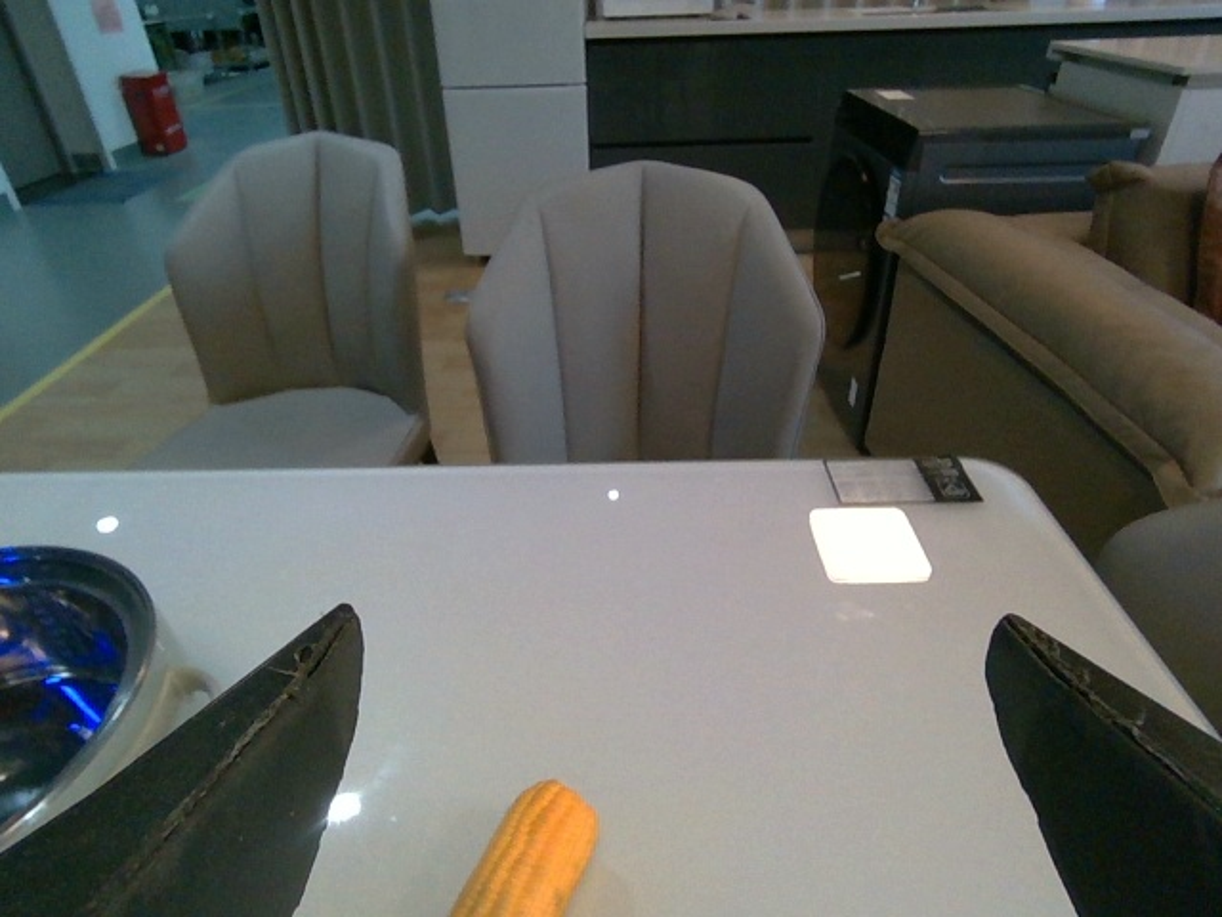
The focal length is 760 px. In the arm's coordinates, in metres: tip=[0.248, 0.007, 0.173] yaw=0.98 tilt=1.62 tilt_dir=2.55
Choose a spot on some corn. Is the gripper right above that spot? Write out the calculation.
Corn: at (526, 849)
Spot straight below the gripper: below the picture
Gap right in the picture ≈ -0.061 m
Gap up in the picture ≈ 0.168 m
Picture right, in the arm's axes = (cos(yaw), sin(yaw)) = (cos(0.98), sin(0.98)) = (0.557, 0.830)
Picture up, in the arm's axes = (-sin(yaw), cos(yaw)) = (-0.830, 0.557)
Move = gap right * picture right + gap up * picture up = -0.061 * (0.557, 0.830) + 0.168 * (-0.830, 0.557) = (-0.173, 0.043) m
Target = tip + move = (0.248, 0.007) + (-0.173, 0.043) = (0.075, 0.050) m
Distance to move = sqrt((-0.173)^2 + 0.043^2) = 0.178 m
Lined up (within 0.02 m)? 0.178 >= 0.02, so no
